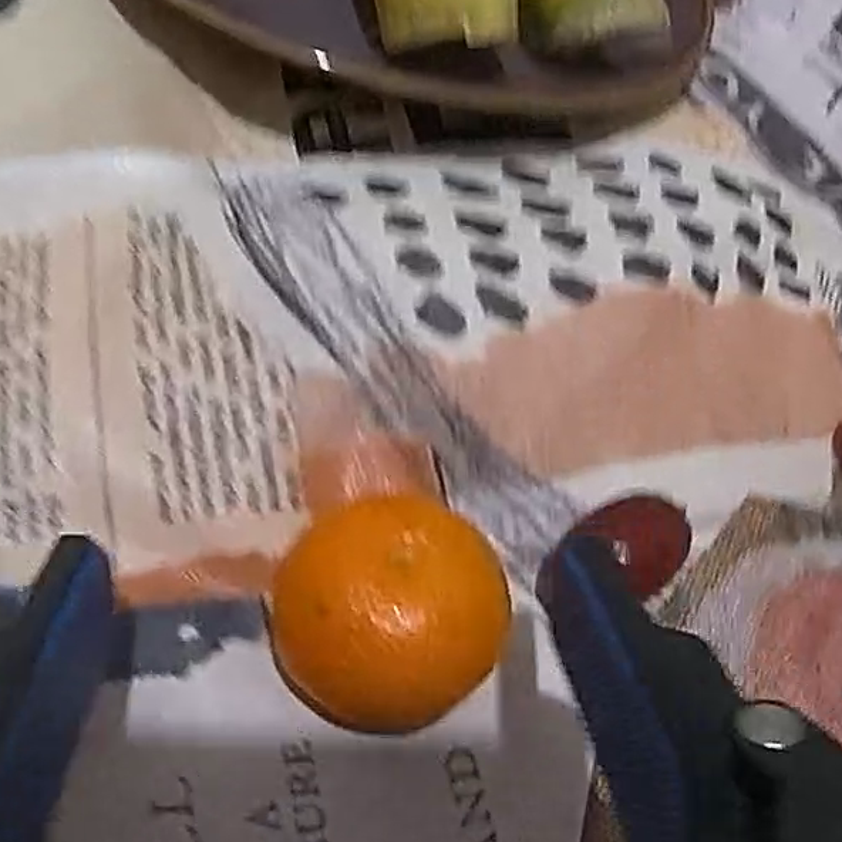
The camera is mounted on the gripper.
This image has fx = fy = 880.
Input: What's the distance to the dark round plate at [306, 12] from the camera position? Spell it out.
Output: two hundred fifteen millimetres
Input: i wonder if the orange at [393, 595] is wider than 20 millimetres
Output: yes
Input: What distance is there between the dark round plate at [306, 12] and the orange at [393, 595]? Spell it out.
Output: one hundred fifty-three millimetres
